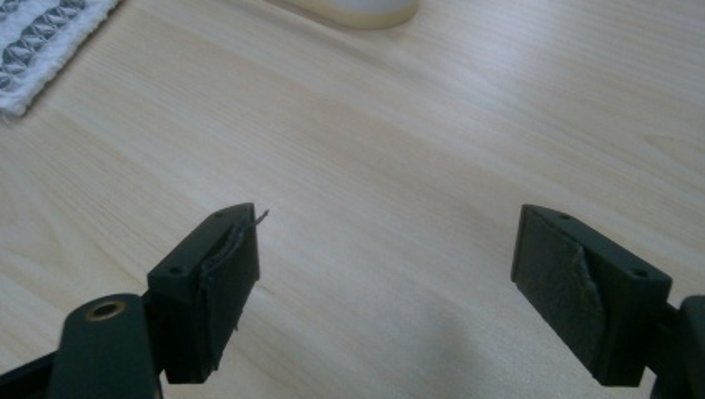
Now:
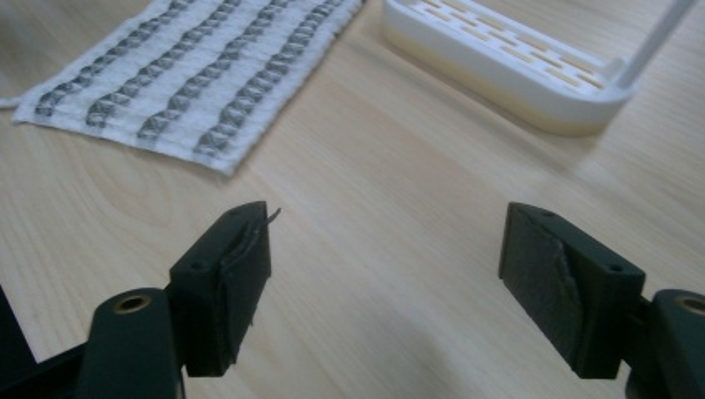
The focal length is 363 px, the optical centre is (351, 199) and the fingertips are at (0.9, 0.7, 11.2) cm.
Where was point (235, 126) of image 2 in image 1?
[22, 65]
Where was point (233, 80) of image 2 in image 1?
[19, 20]
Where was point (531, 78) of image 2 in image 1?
out of view
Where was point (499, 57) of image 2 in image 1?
out of view
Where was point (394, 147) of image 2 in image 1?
[203, 62]
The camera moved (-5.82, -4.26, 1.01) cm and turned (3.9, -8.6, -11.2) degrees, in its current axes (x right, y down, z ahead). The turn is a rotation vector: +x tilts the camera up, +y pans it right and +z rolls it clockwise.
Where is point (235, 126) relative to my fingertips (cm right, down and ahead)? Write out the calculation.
Same point in image 1: (22, 65)
Lens distortion: small
Without the rotation = (22, 65) rotated by (-3.9, 8.6, 11.2) degrees = (141, 57)
Parallax in x = 141 - 235 = -94 px
Pixels from centre = 141 - 351 = -210 px
Depth = (focal length * move right - pixels from centre * move ahead) / parallax = (363 * (-5.82) - (-210) * 1.01) / (-94) = (-2112.66 - (-212.1)) / (-94) = -1900.56 / (-94) = 20.2 cm
Right of the camera = (x - centre x) * depth / focal length = (235 - 351) * 20.2 / 363 = -6.5 cm
Down from the camera = (y - centre y) * depth / focal length = (126 - 199) * 20.2 / 363 = -4.1 cm
Offset = (right, down, depth) - fingertips = (-6.5, -4.1, 20.2) - (0.9, 0.7, 11.2) = (-7.4, -4.8, 9.0) cm
Would closing now pinch that exact spot? no
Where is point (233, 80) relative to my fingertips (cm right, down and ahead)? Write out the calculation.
Same point in image 1: (19, 20)
Lens distortion: small
Without the rotation = (19, 20) rotated by (-3.9, 8.6, 11.2) degrees = (147, 19)
Parallax in x = 147 - 233 = -86 px
Pixels from centre = 147 - 351 = -204 px
Depth = (focal length * move right - pixels from centre * move ahead) / parallax = (363 * (-5.82) - (-204) * 1.01) / (-86) = (-2112.66 - (-206.04)) / (-86) = -1906.62 / (-86) = 22.2 cm
Right of the camera = (x - centre x) * depth / focal length = (233 - 351) * 22.2 / 363 = -7.2 cm
Down from the camera = (y - centre y) * depth / focal length = (80 - 199) * 22.2 / 363 = -7.3 cm
Offset = (right, down, depth) - fingertips = (-7.2, -7.3, 22.2) - (0.9, 0.7, 11.2) = (-8.1, -8.0, 11.0) cm
Would closing now pinch that exact spot? no
